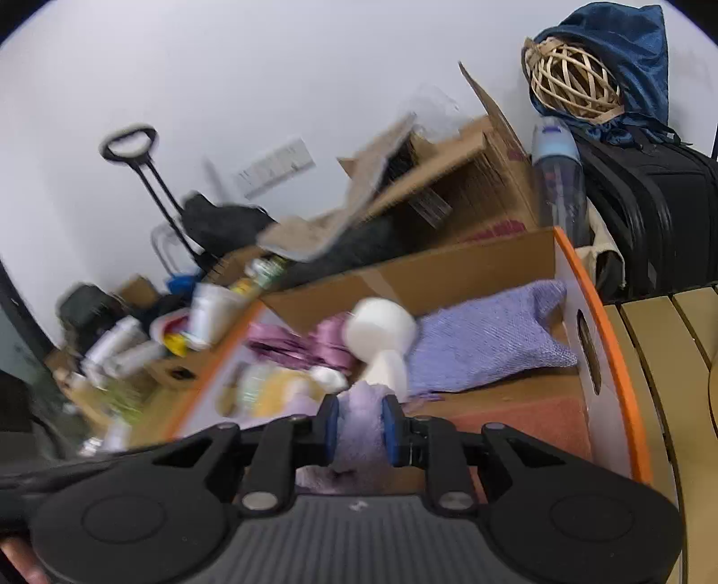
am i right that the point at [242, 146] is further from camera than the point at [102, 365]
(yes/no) Yes
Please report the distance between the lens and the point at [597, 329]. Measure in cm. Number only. 15.0
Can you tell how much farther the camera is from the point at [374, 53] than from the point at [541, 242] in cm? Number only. 33.2
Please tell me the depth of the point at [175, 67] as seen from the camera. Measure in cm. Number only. 66.3
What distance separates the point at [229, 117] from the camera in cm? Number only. 75.9
